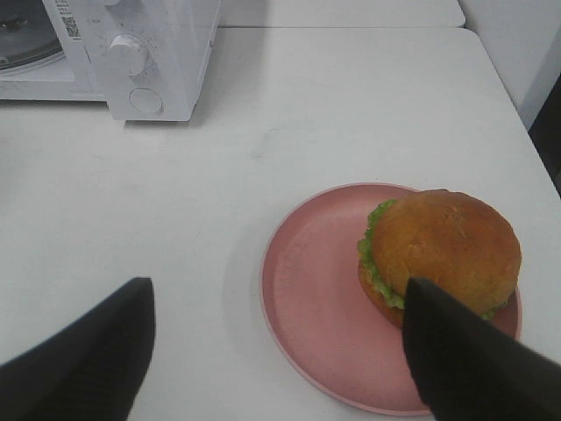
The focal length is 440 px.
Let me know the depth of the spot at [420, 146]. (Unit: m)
0.509 meters
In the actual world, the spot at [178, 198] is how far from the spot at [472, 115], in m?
0.370 meters
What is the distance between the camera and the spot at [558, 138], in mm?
546 millimeters
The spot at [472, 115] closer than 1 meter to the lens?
yes
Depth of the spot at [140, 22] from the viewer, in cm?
42.8 centimeters
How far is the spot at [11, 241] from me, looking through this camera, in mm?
430 millimeters
